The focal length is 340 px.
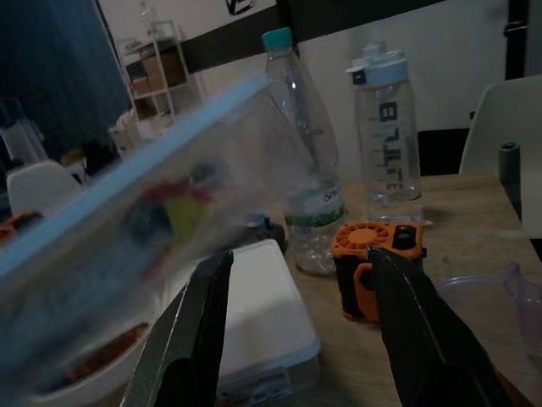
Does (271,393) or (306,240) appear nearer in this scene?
(271,393)

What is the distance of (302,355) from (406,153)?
262mm

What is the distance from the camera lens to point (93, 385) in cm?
28.6

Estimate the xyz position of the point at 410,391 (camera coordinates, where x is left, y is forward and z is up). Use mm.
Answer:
(-31, 76, -43)

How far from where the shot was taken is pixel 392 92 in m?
0.361

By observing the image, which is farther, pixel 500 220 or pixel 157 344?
pixel 500 220

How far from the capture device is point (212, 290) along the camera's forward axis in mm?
83

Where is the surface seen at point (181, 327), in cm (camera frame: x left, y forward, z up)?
(1.9, 7.2, -2.7)

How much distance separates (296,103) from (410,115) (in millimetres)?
134

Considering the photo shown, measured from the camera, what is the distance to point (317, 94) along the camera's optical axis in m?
0.353

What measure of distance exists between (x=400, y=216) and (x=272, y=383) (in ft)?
0.915

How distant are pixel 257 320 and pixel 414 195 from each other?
264 millimetres

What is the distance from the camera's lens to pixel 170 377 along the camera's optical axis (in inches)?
2.54

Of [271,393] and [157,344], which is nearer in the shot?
[157,344]

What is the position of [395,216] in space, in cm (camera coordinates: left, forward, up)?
(-15.9, 43.9, -2.3)

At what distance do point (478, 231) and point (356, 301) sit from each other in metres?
0.207

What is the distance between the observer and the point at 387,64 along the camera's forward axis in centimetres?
34.9

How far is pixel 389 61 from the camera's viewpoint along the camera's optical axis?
1.158 feet

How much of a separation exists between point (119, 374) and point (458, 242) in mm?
394

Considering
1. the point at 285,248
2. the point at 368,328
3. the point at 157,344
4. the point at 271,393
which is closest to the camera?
the point at 157,344

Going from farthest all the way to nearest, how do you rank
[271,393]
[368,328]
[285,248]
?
[285,248] > [368,328] > [271,393]

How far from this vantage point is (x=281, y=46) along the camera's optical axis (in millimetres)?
327

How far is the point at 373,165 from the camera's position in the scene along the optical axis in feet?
1.363
